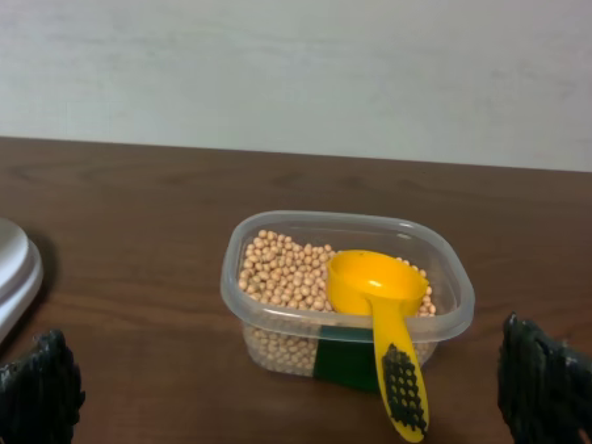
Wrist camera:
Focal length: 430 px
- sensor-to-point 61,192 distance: 48 centimetres
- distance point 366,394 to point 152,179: 37 centimetres
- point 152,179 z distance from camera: 52 centimetres
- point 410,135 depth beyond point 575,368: 55 centimetres
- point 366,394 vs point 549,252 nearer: point 366,394
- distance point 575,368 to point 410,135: 58 centimetres
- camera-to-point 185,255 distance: 40 centimetres
